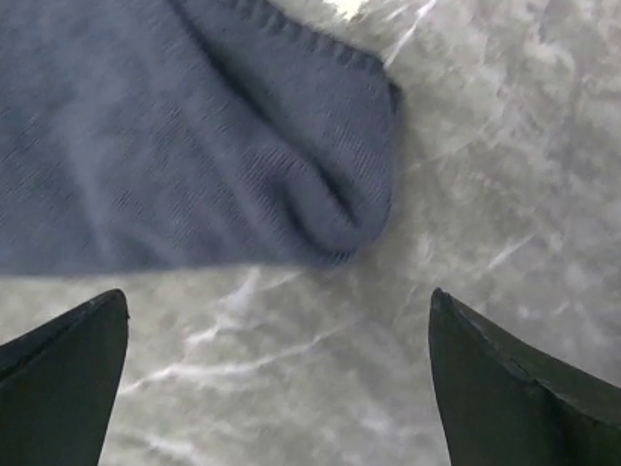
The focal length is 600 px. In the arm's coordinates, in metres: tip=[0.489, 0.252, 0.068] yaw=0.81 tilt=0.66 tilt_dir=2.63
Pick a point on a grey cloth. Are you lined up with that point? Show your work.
Grey cloth: at (38, 94)
Spot straight below the gripper: (300, 267)
Gap right in the image ≈ -0.092 m
Gap up in the image ≈ 0.050 m
Image right, in the arm's axes = (cos(yaw), sin(yaw)) = (cos(0.81), sin(0.81)) = (0.689, 0.724)
Image up, in the arm's axes = (-sin(yaw), cos(yaw)) = (-0.724, 0.689)
Move = gap right × image right + gap up × image up = -0.092 × (0.689, 0.724) + 0.050 × (-0.724, 0.689) = (-0.100, -0.032) m
Target = tip + move = (0.489, 0.252) + (-0.100, -0.032) = (0.389, 0.220) m
Distance to move = √((-0.100)² + (-0.032)²) = 0.105 m
Lined up (within 0.02 m)? 0.105 ≥ 0.02, so no
